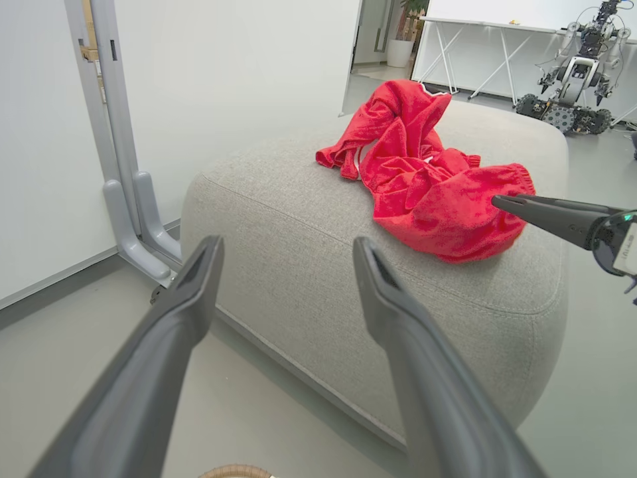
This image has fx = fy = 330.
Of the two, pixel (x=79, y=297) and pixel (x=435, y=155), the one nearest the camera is pixel (x=435, y=155).
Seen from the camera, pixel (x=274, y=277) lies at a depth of 0.438 metres.
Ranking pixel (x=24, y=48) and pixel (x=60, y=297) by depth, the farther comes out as pixel (x=60, y=297).
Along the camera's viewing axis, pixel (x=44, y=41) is 0.443 metres out.
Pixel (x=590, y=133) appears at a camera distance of 2.327 metres.
